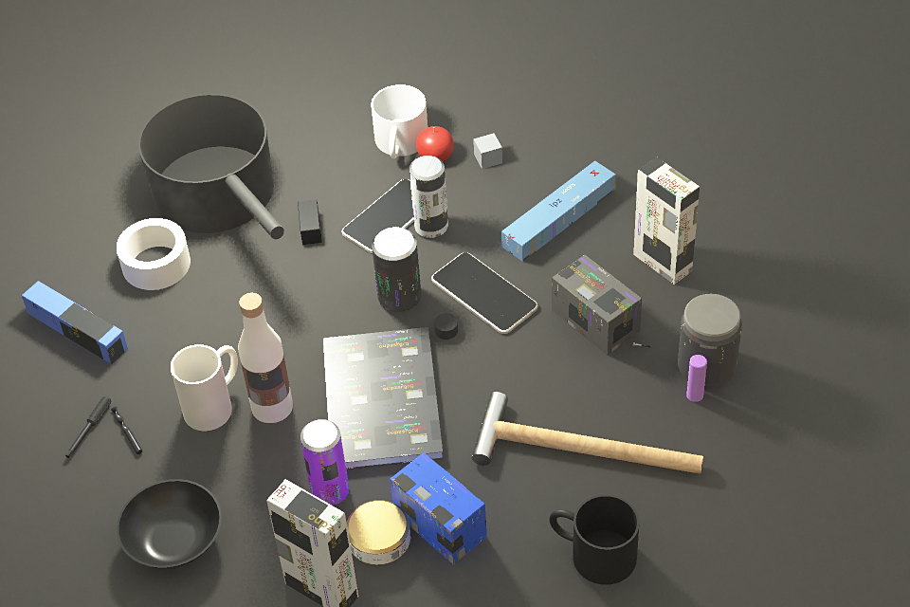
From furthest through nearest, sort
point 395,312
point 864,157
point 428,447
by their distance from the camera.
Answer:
point 864,157 > point 395,312 > point 428,447

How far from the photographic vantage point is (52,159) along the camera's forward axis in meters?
2.817

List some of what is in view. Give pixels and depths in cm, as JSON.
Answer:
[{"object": "screwdriver", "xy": [91, 422], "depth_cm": 244.4}]

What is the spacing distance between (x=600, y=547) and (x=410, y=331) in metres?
0.499

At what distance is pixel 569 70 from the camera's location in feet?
9.527

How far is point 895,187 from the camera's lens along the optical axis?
269.2 centimetres

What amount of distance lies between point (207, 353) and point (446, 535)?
447mm

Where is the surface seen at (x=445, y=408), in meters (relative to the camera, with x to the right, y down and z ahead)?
(-0.013, 0.149, 2.447)

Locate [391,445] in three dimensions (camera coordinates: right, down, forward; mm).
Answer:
(-89, 197, 2387)

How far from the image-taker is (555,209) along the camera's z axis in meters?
2.643

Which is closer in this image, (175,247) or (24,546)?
(24,546)

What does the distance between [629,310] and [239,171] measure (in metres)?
0.637

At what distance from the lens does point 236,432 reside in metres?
2.436

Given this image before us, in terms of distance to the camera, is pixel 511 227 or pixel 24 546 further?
pixel 511 227

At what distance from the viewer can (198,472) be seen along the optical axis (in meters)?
2.392

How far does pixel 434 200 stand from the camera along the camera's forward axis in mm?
2598

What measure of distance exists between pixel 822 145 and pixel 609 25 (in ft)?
1.478

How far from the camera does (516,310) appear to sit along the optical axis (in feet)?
8.365
